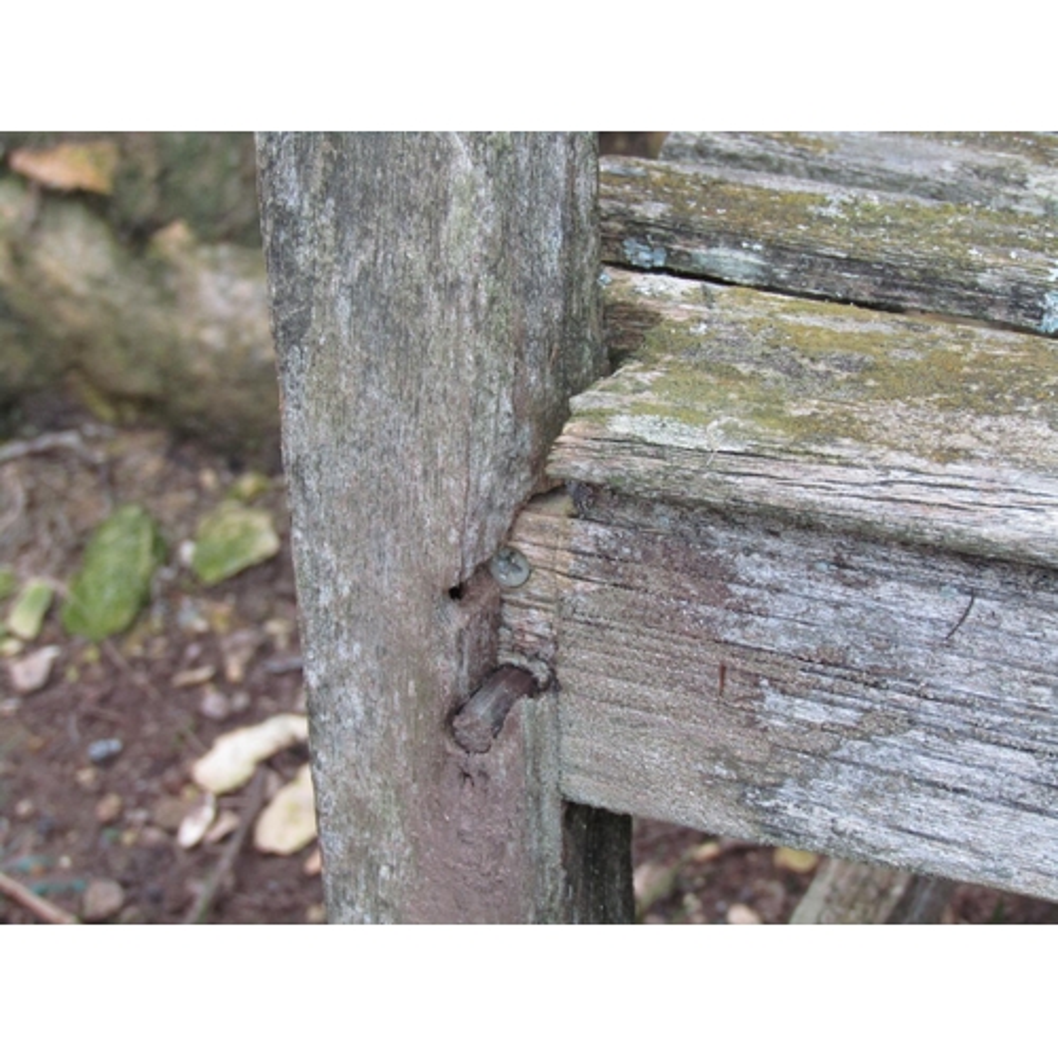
1. Camera-to-rusty metal fastener at pixel (x=491, y=707) range? No need to be exact.
Approx. 18 in
2. I want to know how far the vertical wooden post at pixel (x=430, y=502) is from the camera. No need to be exact.
Approx. 17 in
3. From the camera, how far is the twig at pixel (x=231, y=849)? No need to be exact.
Approx. 28 in
4. What's the camera depth reading for the dry brown leaf at pixel (x=246, y=752)? No need to be exact.
Approx. 29 in
5. How far back from the lens is point (x=498, y=722)? No need to be exact.
Approx. 18 in
6. How far away does point (x=288, y=337) sit from the point where this was shot? No need to be exact.
Approx. 17 in
7. What's the distance from my viewpoint to point (x=352, y=654)? No need to be exact.
Approx. 18 in
8. please estimate depth for point (x=585, y=333)
No need to be exact.
Approx. 17 in
